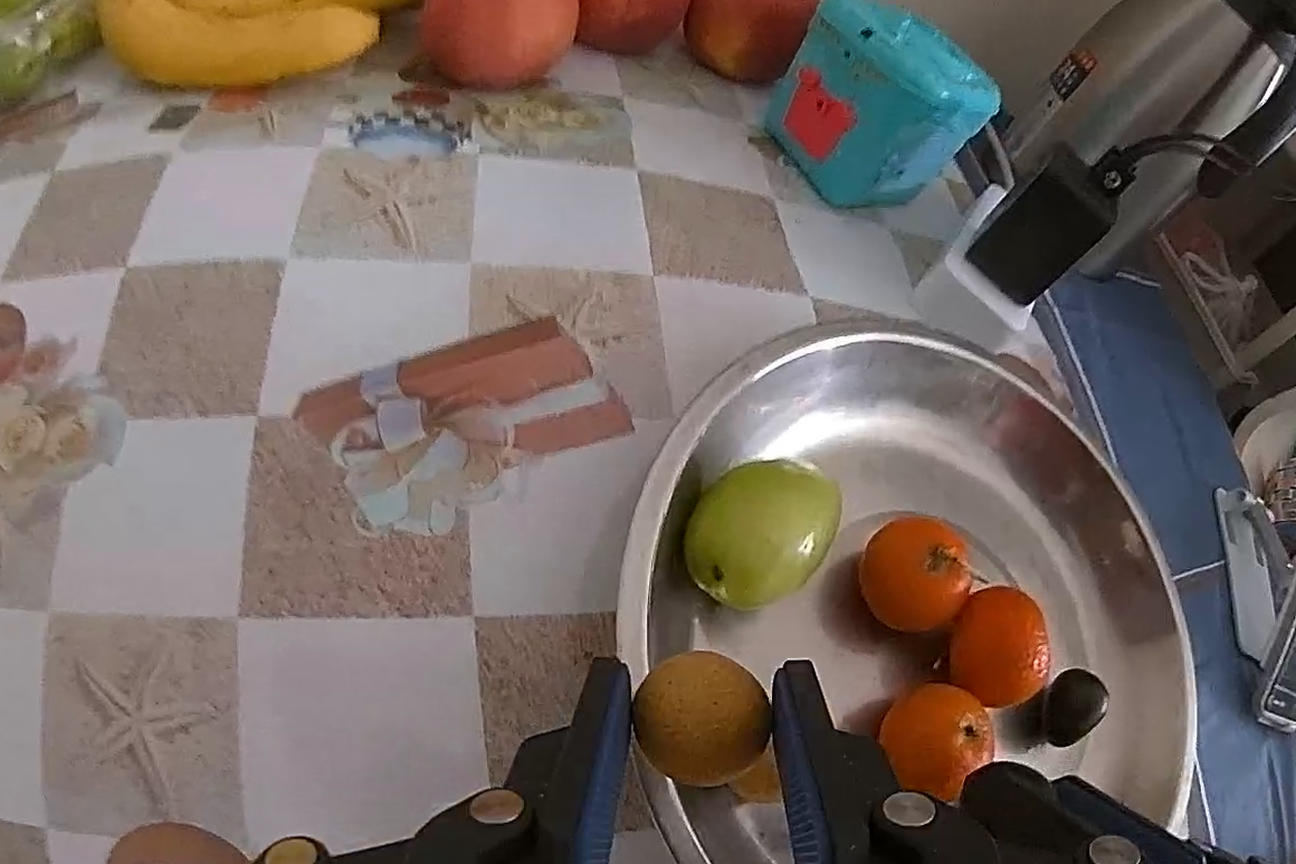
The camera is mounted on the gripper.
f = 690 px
Which side of the photo is the orange at (1001, 629) on, right or left? Answer: Right
To slide the orange at (1001, 629) away from the centre of the photo, which side of it should I push, left or right? Answer: Left
Turn this picture through a full turn: is the kettle then on the left or right of it? Answer: Right
If you slide a sheet of paper down over the printed photo from its top edge, which of the kettle or the orange at (1001, 629) gets hidden first? Answer: The kettle
A guess about which side of the green fruit at (765, 523) the kettle is on turned out incorrect. Which side was guessed, right or left? Answer: Left
